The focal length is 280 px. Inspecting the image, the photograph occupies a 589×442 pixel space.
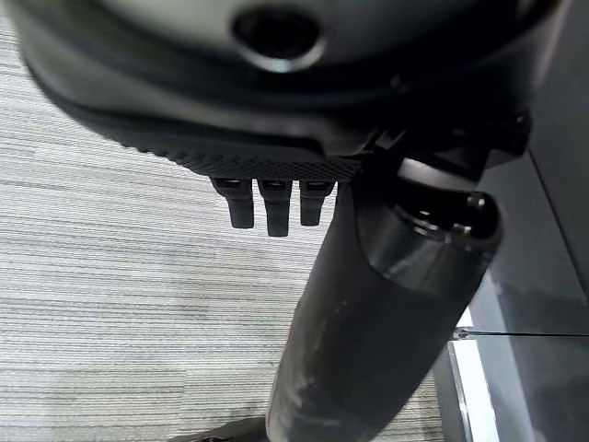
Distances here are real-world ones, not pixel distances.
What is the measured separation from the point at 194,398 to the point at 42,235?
0.395 metres

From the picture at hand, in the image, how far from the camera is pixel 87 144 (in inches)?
22.84

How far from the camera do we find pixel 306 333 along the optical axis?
68mm

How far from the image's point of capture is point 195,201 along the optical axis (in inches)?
23.13

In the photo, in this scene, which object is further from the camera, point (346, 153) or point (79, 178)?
point (79, 178)

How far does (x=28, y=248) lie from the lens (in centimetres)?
49.1

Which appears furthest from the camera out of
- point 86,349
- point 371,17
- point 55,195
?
point 55,195

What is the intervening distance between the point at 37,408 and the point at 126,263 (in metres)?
0.240

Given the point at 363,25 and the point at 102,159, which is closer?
the point at 363,25

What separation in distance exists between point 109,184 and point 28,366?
0.333 m

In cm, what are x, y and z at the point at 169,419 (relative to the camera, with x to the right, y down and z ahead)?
(-21.4, 29.0, 44.0)

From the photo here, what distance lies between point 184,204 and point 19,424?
0.417 m

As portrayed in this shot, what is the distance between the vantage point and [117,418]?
427 millimetres

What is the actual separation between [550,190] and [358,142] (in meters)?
0.773

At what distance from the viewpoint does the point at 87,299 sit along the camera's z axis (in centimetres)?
48.2

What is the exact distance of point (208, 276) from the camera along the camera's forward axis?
21.11 inches

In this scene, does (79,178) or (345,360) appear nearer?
(345,360)

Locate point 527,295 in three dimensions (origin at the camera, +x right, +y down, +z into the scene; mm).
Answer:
(378, 105, 479)

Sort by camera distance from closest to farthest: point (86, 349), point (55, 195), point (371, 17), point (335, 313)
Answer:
point (371, 17) → point (335, 313) → point (86, 349) → point (55, 195)

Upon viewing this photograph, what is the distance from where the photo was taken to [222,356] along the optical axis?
0.488 metres

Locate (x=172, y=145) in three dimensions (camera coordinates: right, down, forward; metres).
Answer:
(-0.030, -0.020, 0.063)

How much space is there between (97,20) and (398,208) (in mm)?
57

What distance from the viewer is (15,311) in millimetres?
453
